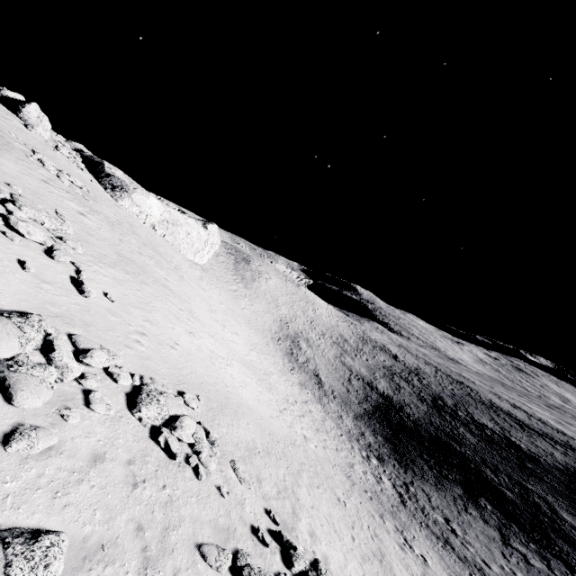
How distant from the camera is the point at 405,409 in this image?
52.3 metres

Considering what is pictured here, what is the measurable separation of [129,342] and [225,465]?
7073 mm

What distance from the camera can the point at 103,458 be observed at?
24.6ft

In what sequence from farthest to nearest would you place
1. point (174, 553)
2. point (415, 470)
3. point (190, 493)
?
1. point (415, 470)
2. point (190, 493)
3. point (174, 553)

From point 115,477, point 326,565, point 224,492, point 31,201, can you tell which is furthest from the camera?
point 31,201

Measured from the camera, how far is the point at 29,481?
18.8ft

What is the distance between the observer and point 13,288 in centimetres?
1006

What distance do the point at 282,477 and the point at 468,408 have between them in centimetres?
6441

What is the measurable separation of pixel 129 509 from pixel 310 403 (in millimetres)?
34859

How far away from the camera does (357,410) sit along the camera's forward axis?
4634 cm

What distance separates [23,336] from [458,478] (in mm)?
45817

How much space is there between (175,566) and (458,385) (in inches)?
3516

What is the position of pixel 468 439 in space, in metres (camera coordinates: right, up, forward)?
(30.13, -25.32, 48.09)

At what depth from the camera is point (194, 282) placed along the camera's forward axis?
4072 centimetres

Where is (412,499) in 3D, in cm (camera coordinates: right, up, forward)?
(1230, -2083, 2842)

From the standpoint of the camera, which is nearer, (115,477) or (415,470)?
(115,477)

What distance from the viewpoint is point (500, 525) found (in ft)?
95.6

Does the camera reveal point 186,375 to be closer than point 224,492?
No

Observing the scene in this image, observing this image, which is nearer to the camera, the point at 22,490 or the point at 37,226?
the point at 22,490

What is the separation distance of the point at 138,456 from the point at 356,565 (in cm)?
1145

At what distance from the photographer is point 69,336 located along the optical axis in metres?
10.6

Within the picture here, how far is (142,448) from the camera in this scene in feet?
29.3

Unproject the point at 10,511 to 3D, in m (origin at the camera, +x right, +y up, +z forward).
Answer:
(-4.90, -3.95, 5.09)
